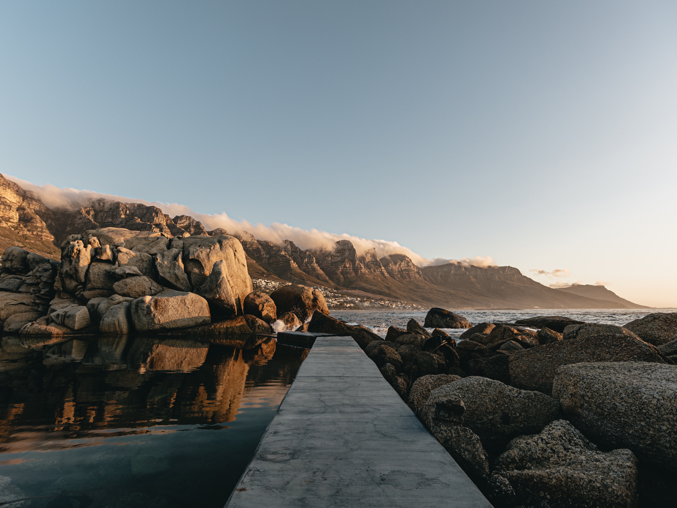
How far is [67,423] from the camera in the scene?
610 centimetres

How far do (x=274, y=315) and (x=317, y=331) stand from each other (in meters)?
6.93

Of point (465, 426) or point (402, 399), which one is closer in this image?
point (465, 426)

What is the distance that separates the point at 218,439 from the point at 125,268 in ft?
75.3

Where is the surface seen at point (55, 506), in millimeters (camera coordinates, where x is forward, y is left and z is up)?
(3689, 3307, -2939)

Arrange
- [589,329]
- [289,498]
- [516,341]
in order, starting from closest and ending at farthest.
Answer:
[289,498], [589,329], [516,341]

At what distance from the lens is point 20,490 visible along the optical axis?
3.96 meters

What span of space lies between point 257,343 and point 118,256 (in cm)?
1485

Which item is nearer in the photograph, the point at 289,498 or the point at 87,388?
the point at 289,498

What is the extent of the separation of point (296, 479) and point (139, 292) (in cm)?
2492

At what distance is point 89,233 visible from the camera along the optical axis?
27262mm

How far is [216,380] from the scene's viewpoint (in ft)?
32.2

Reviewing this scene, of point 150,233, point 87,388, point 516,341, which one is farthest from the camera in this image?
point 150,233

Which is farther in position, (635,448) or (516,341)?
(516,341)

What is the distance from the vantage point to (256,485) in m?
2.98

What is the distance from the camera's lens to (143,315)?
20.8 meters

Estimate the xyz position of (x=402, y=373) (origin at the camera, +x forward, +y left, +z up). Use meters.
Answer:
(10.39, -2.02, -3.80)

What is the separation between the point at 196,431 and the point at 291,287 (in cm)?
2484

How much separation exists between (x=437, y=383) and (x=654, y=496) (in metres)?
3.59

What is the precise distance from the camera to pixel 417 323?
21.3m

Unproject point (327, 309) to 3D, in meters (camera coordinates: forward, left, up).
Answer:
(31.02, 1.13, -5.37)

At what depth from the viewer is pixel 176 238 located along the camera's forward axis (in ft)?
95.1

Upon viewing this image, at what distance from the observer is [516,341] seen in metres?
14.3
